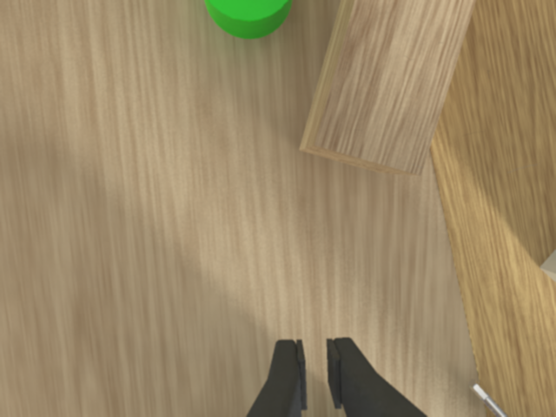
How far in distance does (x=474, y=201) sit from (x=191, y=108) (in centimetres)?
15.6

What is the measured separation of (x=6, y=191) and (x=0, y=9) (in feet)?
0.282

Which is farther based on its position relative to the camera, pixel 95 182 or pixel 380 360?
pixel 380 360

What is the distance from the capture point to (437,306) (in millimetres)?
206

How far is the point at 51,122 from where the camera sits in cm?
18.3

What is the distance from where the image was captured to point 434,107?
5.59 inches

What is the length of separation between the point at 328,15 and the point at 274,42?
0.030 metres

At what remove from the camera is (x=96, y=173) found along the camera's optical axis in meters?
0.187

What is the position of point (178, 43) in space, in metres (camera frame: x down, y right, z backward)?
(-0.081, -0.048, -0.182)

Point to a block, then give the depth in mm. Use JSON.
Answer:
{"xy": [386, 82], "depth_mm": 140}

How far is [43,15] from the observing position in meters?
0.177

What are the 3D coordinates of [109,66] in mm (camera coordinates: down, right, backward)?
(-69, -82, -181)

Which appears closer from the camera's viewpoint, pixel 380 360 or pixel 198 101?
pixel 198 101

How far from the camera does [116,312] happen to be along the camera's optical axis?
196mm

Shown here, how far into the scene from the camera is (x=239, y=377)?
204 millimetres

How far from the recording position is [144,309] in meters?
0.197

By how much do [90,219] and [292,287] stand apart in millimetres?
110
